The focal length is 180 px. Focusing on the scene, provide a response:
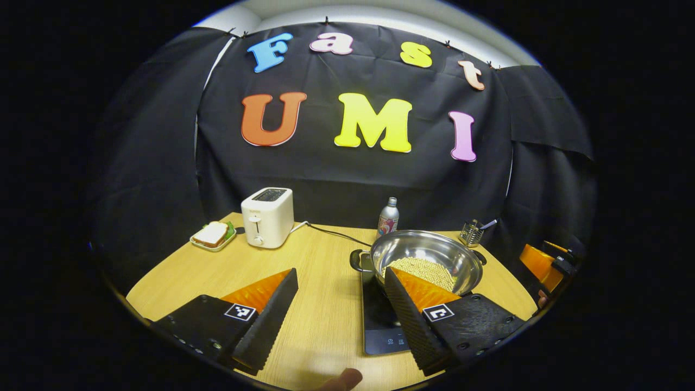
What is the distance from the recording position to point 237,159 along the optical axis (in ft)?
2.23

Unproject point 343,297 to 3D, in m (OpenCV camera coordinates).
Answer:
(-0.004, 0.245, 0.323)

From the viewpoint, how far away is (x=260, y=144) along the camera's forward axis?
67.9cm

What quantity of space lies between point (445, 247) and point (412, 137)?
57.9cm

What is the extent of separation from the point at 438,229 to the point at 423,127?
23.01 inches

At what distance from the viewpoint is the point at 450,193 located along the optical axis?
0.76 m

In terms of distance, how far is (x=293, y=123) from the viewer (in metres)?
0.68

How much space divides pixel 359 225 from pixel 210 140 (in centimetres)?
89.0

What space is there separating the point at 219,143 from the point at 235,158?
0.14 m

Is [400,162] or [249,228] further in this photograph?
[400,162]

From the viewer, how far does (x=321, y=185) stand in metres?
0.76

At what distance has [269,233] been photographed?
456mm

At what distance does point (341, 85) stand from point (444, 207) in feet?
2.73

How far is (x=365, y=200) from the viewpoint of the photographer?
0.77 metres

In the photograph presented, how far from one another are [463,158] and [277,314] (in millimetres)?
951

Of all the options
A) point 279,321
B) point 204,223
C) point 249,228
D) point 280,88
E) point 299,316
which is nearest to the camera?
point 279,321

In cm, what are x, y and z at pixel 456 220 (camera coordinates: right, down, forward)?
(58.2, 12.9, 77.9)

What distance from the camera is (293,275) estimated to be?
131 millimetres

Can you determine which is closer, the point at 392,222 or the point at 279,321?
the point at 279,321

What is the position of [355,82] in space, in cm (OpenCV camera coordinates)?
(4.7, -62.2, 65.0)

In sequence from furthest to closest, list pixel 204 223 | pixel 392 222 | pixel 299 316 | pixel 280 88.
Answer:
pixel 204 223 > pixel 280 88 > pixel 392 222 > pixel 299 316

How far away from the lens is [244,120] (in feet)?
2.07
